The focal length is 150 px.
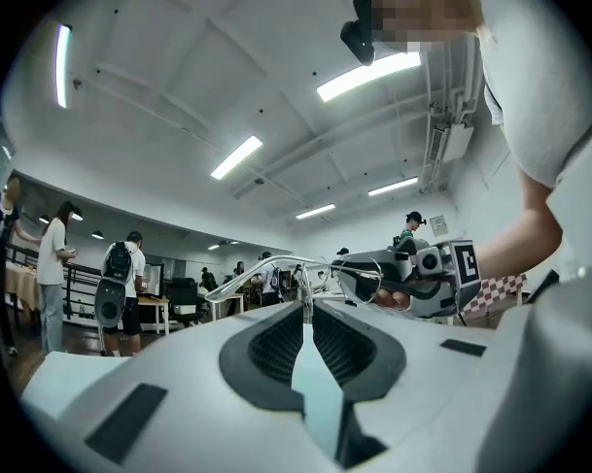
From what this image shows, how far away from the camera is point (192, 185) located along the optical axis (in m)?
2.94

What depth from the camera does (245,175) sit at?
335.5cm

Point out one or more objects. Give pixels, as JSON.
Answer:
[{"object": "lens", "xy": [365, 275]}]

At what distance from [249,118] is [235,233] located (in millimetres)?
2721

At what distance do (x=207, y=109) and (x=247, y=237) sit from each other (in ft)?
10.36

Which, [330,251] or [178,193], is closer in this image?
[178,193]

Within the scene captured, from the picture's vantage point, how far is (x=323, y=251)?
5126 mm

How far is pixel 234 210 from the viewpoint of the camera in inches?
151.71

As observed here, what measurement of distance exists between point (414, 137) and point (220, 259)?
8.12m

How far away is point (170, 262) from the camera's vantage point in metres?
5.03

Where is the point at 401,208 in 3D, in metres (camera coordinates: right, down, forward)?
(3.384, -0.888, 3.996)

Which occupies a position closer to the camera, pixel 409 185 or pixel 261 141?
pixel 261 141

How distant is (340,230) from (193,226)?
431.4cm

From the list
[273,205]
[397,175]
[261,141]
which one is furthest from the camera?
[273,205]

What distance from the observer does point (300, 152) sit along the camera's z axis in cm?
282.0

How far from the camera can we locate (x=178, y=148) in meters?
2.35

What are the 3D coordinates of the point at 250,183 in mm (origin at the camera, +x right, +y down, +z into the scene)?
(-1127, -1301, 3400)

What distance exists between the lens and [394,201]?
4.16 m
